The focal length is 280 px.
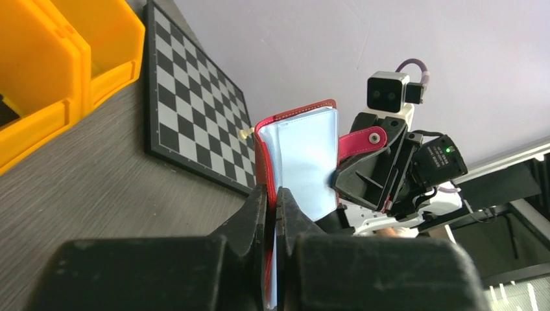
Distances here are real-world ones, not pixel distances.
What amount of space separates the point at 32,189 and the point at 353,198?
0.891 ft

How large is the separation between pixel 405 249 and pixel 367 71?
74.3 centimetres

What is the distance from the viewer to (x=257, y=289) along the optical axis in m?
0.062

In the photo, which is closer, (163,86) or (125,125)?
(125,125)

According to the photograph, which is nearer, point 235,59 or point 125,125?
point 125,125

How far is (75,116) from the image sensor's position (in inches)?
9.32

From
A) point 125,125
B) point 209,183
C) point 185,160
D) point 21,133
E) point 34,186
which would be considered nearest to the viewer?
point 21,133

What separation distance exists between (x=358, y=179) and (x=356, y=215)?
0.297m

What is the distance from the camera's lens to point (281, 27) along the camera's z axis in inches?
26.07

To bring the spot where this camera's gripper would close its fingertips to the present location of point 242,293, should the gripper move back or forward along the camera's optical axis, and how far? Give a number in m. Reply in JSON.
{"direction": "back", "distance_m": 0.096}

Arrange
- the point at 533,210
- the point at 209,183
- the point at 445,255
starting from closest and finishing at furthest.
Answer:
the point at 445,255, the point at 209,183, the point at 533,210

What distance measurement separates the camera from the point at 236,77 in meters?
0.723

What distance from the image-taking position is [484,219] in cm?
438.3

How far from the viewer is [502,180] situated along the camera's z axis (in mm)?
915

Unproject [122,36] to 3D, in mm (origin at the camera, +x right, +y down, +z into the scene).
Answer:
(-171, -134, 311)

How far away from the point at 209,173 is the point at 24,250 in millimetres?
241

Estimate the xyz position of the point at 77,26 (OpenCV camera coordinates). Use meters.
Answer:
(-0.217, -0.143, 0.305)

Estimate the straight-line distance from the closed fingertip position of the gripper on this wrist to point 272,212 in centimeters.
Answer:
4.9

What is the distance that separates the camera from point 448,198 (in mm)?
517

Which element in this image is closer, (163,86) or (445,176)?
(445,176)

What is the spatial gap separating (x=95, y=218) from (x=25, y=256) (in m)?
0.060

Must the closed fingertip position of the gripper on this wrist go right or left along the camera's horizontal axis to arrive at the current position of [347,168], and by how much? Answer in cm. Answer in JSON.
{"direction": "right", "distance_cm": 6.8}

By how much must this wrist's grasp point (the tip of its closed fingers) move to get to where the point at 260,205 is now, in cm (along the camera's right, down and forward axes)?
(-0.2, 0.1, -4.0)

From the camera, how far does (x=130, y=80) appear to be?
32.9cm

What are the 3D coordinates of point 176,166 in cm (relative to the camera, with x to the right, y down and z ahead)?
(-13.8, 1.4, 39.3)

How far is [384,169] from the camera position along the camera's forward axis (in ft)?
0.944

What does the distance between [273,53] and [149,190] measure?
489 mm
